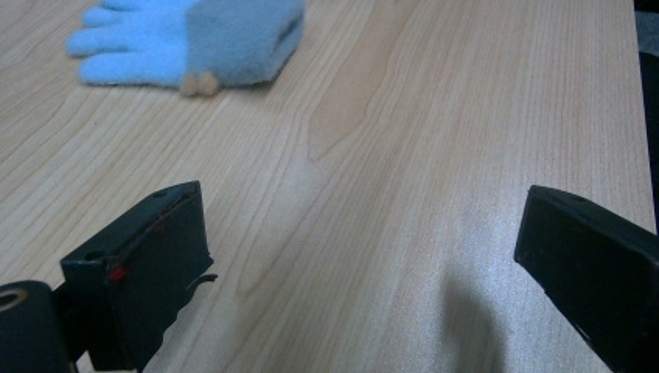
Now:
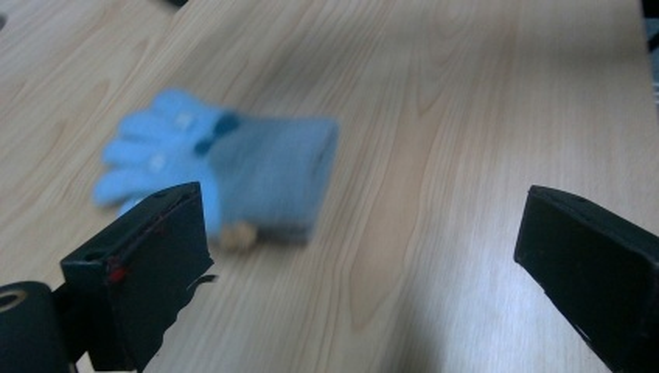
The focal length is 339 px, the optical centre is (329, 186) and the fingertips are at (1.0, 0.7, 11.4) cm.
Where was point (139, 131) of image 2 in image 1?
[120, 4]
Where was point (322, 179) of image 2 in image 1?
[292, 39]
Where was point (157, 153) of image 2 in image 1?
[135, 15]
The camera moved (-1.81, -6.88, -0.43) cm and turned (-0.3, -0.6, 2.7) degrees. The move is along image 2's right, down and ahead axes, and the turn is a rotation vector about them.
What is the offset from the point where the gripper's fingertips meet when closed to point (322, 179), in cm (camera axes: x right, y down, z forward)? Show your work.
In image 1: (292, 39)
Lens distortion: small
Without the rotation = (292, 39) rotated by (0.3, 0.6, -2.7) degrees = (289, 39)
Disparity in y = 39 − 179 = -140 px
Pixels from centre = 39 − 186 = -147 px
Depth = (focal length × move down − pixels from centre × move ahead) ÷ disparity = (339 × (-6.88) − (-147) × (-0.43)) ÷ (-140) = (-2332.32 − 63.21) ÷ (-140) = -2395.53 ÷ (-140) = 17.1 cm
Right of the camera = (x − centre x) × depth ÷ focal length = (322 − 329) × 17.1 ÷ 339 = -0.4 cm
Down from the camera = (y − centre y) × depth ÷ focal length = (179 − 186) × 17.1 ÷ 339 = -0.4 cm
Offset = (right, down, depth) − fingertips = (-0.4, -0.4, 17.1) − (1.0, 0.7, 11.4) = (-1.4, -1.1, 5.7) cm
Is that point where the fingertips would close? no
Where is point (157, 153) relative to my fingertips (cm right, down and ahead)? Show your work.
In image 1: (135, 15)
Lens distortion: small
Without the rotation = (135, 15) rotated by (0.3, 0.6, -2.7) degrees = (131, 23)
Disparity in y = 23 − 153 = -130 px
Pixels from centre = 23 − 186 = -163 px
Depth = (focal length × move down − pixels from centre × move ahead) ÷ disparity = (339 × (-6.88) − (-163) × (-0.43)) ÷ (-130) = (-2332.32 − 70.09) ÷ (-130) = -2402.41 ÷ (-130) = 18.5 cm
Right of the camera ≈ -9.5 cm
Down from the camera ≈ -1.9 cm
Offset = (right, down, depth) − fingertips = (-9.5, -1.9, 18.5) − (1.0, 0.7, 11.4) = (-10.5, -2.6, 7.1) cm
Is that point where the fingertips would close? no
